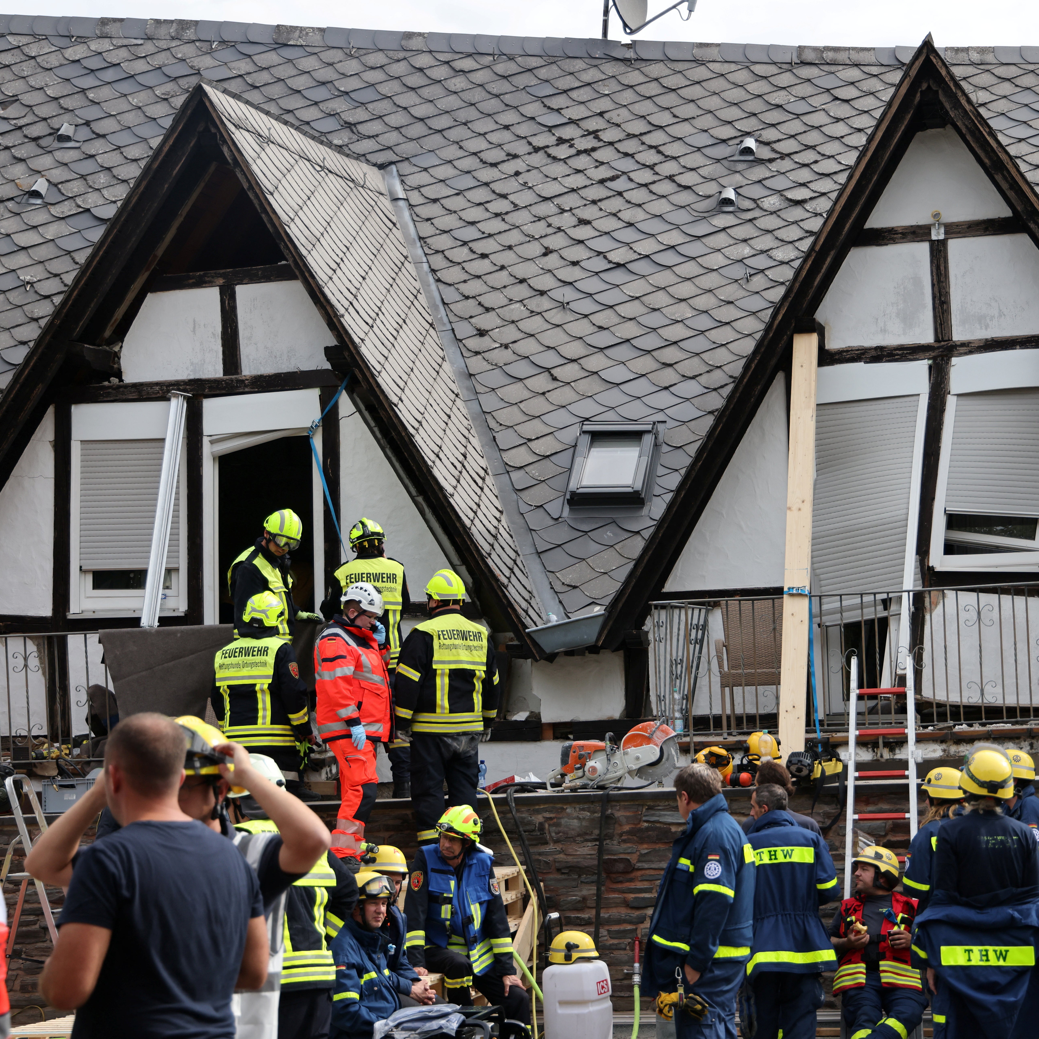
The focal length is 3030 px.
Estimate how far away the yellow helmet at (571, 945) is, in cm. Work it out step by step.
Edge pixels: (549, 953), (598, 953)
Physical size ≈ 28.7 cm
Apparent size = 598 - 549 = 49 px
Distance = focal length · physical size / apparent size = 3030 · 28.7 / 49 = 1774.7 cm
